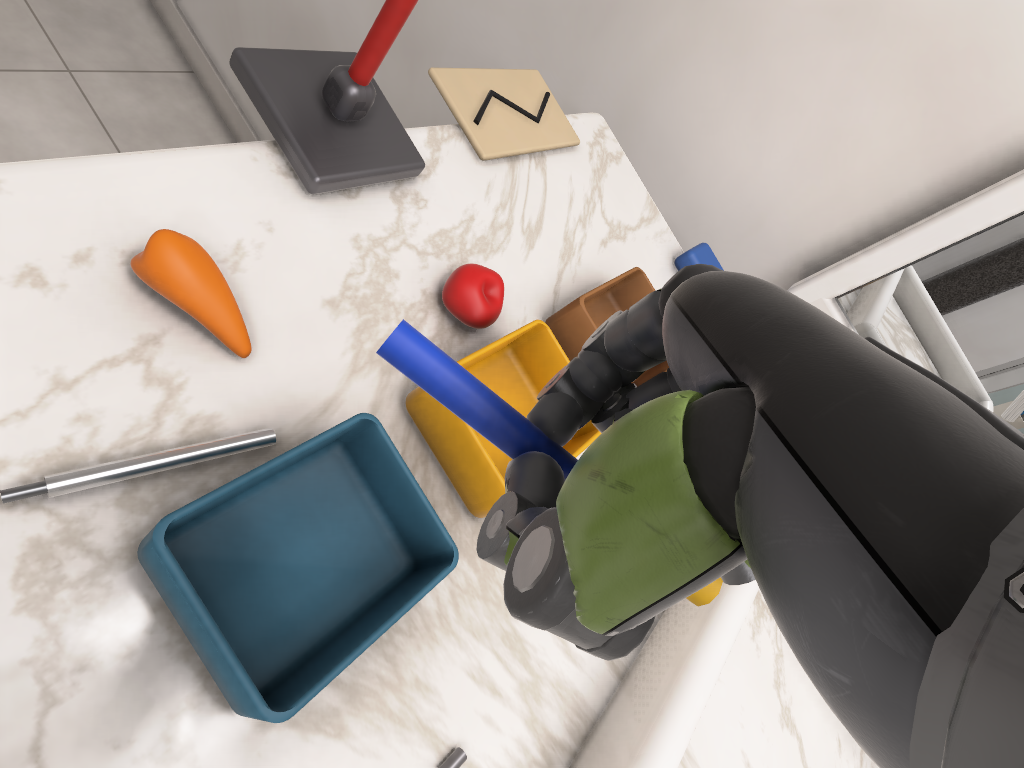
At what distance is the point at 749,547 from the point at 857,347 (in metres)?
0.035

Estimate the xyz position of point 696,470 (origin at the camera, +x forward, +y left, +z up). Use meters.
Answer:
(0.086, -0.028, -0.013)

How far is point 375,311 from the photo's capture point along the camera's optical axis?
400 mm

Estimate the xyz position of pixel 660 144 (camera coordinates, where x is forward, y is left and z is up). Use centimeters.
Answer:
(81.1, -21.3, 34.3)

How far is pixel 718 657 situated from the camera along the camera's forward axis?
40.2 cm

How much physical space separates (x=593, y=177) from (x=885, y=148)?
0.342m

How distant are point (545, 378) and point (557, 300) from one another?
0.367ft

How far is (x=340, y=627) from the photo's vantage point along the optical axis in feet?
1.000

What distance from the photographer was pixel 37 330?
273mm

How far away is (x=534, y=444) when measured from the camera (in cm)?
16.0

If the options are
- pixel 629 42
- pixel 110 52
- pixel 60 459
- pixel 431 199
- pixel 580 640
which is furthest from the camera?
pixel 110 52

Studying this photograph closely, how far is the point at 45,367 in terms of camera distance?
270 mm

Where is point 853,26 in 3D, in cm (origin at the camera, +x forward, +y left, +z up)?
(63.5, -38.3, 40.1)

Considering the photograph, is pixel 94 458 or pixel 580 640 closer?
pixel 580 640

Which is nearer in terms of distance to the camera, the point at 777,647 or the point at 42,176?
the point at 42,176

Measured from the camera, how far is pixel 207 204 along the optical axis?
1.150ft

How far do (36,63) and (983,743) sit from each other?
1.698 m

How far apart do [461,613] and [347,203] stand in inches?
11.78

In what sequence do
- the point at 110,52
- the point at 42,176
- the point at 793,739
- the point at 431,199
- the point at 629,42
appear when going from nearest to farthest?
the point at 42,176 → the point at 431,199 → the point at 793,739 → the point at 629,42 → the point at 110,52

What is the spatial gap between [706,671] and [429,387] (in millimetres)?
345

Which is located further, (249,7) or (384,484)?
(249,7)

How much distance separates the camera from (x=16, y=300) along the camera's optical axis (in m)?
0.272

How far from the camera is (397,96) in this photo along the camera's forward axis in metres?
1.067
